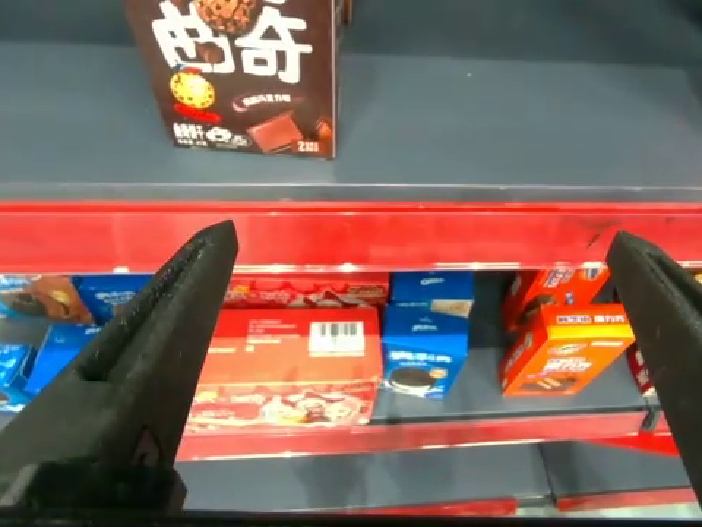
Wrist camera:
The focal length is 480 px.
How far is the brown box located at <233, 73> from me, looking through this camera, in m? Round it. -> 0.23 m
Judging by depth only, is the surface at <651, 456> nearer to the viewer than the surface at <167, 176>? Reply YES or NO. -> NO
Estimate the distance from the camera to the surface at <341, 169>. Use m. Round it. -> 0.27 m
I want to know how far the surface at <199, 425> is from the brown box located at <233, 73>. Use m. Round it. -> 0.45 m
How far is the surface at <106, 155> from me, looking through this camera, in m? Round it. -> 0.27 m
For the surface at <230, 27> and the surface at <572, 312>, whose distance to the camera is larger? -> The surface at <572, 312>
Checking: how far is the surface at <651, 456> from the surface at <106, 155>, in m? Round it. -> 1.10 m
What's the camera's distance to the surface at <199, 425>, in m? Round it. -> 0.56 m
